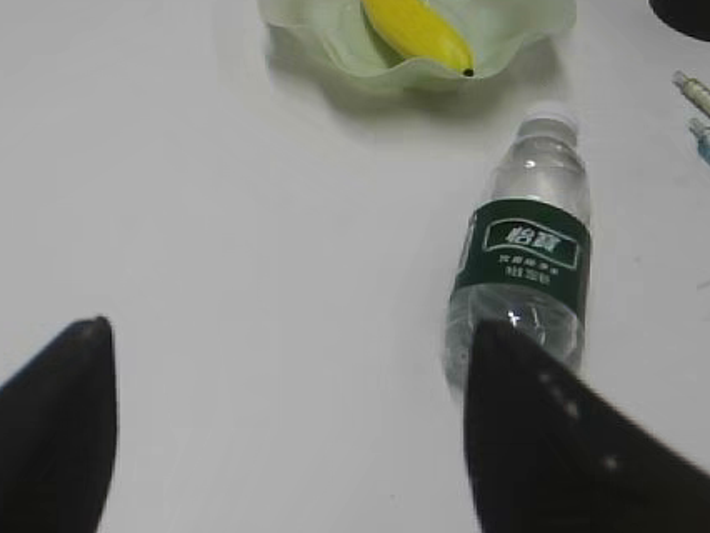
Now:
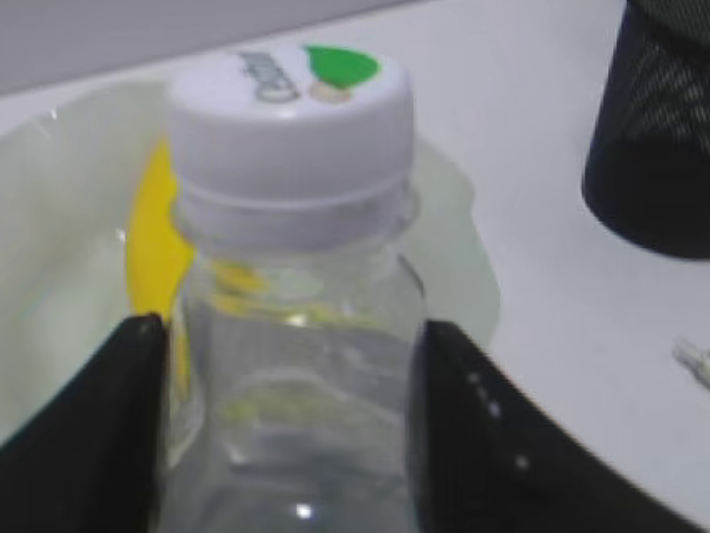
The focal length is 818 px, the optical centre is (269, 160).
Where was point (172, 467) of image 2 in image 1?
moved
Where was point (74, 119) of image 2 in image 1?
out of view
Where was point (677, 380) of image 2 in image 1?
[670, 94]
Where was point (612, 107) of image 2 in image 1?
out of view
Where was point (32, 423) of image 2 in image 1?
on the gripper
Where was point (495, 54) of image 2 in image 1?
out of view
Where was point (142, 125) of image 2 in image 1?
out of view
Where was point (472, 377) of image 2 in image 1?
on the gripper
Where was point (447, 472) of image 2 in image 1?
on the gripper
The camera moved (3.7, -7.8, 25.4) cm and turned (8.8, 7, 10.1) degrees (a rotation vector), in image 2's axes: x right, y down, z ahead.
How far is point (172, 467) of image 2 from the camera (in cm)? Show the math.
Match in image 1: it moved, so can't triangulate
Depth ~ 10.8 cm
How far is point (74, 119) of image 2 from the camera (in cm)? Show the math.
Match in image 1: out of view, so can't triangulate
Depth ~ 35.4 cm
